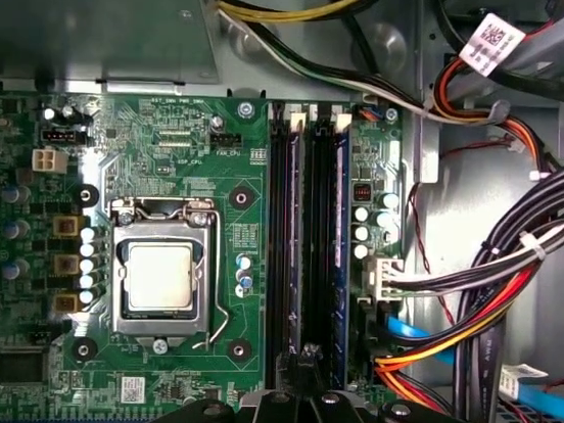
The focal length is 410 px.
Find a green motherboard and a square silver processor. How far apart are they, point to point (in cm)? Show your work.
Green motherboard: pixel (18, 145), depth ~ 19.3 cm
Square silver processor: pixel (159, 277), depth ~ 19.2 cm
Gap across the image ~ 9.3 cm
Depth gap = 19.3 - 19.2 = 0.1 cm
Distance = sqrt(gap across the image**2 + depth gap**2) = sqrt(9.3**2 + 0.1**2) = 9.3 cm
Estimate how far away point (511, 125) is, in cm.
18.0
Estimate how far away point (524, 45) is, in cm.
12.9
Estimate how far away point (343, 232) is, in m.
0.186
